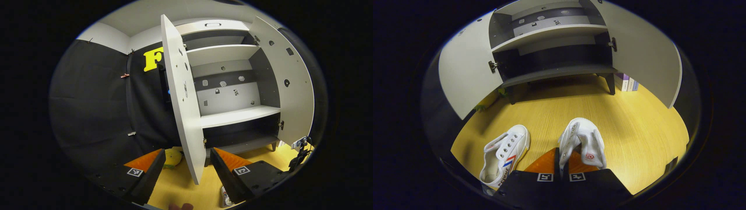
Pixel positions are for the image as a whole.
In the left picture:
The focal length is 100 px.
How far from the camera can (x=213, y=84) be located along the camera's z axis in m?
0.657

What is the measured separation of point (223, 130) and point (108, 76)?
123.9 cm

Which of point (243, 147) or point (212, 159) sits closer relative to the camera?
point (212, 159)

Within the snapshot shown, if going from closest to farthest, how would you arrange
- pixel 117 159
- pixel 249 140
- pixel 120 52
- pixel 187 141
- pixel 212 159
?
pixel 212 159, pixel 187 141, pixel 249 140, pixel 117 159, pixel 120 52

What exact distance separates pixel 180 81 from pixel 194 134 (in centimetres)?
17.5

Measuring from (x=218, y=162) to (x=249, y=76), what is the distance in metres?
0.744

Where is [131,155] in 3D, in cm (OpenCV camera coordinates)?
(-57.8, 60.0, 74.8)

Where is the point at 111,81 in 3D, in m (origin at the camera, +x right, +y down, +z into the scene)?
(-0.795, -0.306, 0.730)

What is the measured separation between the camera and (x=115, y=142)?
0.629 m

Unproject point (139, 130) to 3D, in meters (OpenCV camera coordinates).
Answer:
(-0.537, 0.323, 0.958)

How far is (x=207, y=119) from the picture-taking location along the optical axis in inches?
21.39

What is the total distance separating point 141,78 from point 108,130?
2.388 feet

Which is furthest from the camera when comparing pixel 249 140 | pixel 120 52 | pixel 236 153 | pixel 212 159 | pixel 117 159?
pixel 120 52

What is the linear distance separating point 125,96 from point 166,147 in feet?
2.659

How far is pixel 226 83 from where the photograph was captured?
0.632m

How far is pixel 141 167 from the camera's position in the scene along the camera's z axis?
0.079 meters

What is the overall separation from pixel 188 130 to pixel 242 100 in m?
0.589

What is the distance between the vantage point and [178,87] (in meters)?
0.208

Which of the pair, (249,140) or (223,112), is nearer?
(249,140)

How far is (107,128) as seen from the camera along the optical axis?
602mm

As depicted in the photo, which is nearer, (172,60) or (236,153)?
(172,60)

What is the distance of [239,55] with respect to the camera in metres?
0.490

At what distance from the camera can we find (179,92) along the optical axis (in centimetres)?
20.7
